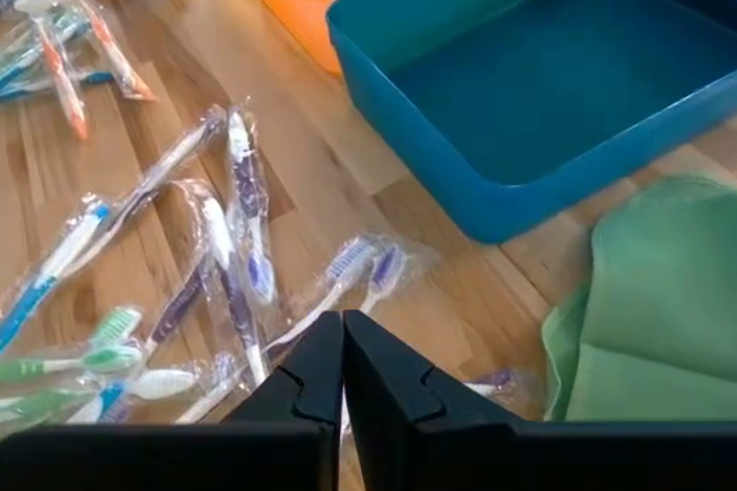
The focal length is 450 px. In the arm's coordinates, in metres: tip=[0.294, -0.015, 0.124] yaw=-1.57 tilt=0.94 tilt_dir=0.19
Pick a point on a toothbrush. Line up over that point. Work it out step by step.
Toothbrush: at (51, 271)
Going straight down, the gripper lands at: (394, 427)
Gap right in the picture ≈ -0.206 m
Gap up in the picture ≈ 0.098 m
Picture right, in the arm's axes = (cos(yaw), sin(yaw)) = (cos(-1.57), sin(-1.57)) = (0.001, -1.000)
Picture up, in the arm's axes = (-sin(yaw), cos(yaw)) = (1.000, 0.001)
Move = gap right × picture right + gap up × picture up = -0.206 × (0.001, -1.000) + 0.098 × (1.000, 0.001) = (0.098, 0.206) m
Target = tip + move = (0.294, -0.015) + (0.098, 0.206) = (0.392, 0.191) m
Distance to move = √(0.098² + 0.206²) = 0.228 m
Lined up already (within 0.02 m)? 0.228 ≥ 0.02, so no
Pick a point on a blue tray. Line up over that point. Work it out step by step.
Blue tray: at (524, 96)
Going straight down, the gripper lands at: (394, 427)
Gap right in the picture ≈ 0.109 m
Gap up in the picture ≈ 0.209 m
Picture right, in the arm's axes = (cos(yaw), sin(yaw)) = (cos(-1.57), sin(-1.57)) = (0.001, -1.000)
Picture up, in the arm's axes = (-sin(yaw), cos(yaw)) = (1.000, 0.001)
Move = gap right × picture right + gap up × picture up = 0.109 × (0.001, -1.000) + 0.209 × (1.000, 0.001) = (0.209, -0.109) m
Target = tip + move = (0.294, -0.015) + (0.209, -0.109) = (0.503, -0.124) m
Distance to move = √(0.209² + (-0.109)²) = 0.236 m
Lined up already (within 0.02 m)? 0.236 ≥ 0.02, so no
